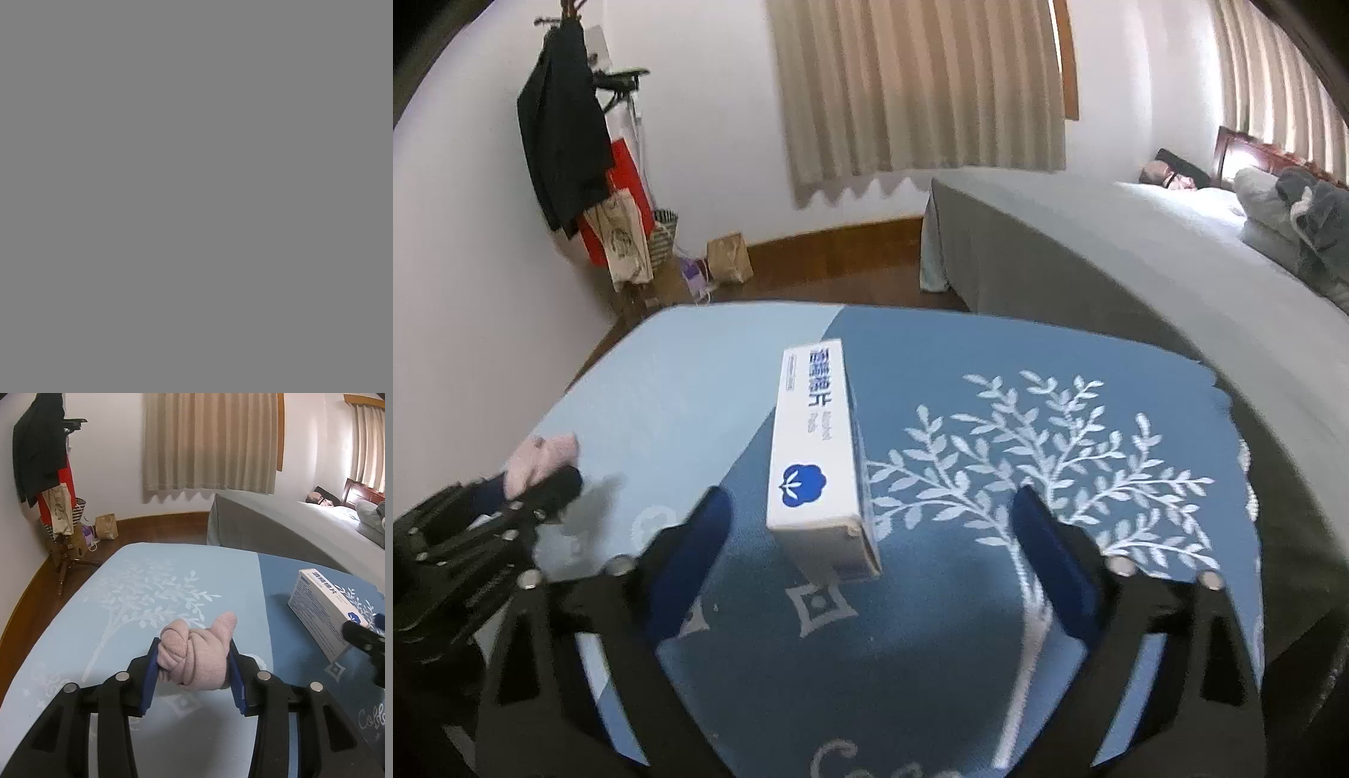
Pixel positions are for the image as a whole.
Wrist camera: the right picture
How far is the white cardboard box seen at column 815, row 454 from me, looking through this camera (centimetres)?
Around 12.9 centimetres
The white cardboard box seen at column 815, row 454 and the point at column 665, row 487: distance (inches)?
Around 5.0 inches
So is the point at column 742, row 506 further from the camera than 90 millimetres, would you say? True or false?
True
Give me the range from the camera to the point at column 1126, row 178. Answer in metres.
Around 1.730 metres
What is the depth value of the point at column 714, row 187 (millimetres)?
Around 1568 millimetres
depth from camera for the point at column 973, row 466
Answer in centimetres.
Around 18.2 centimetres
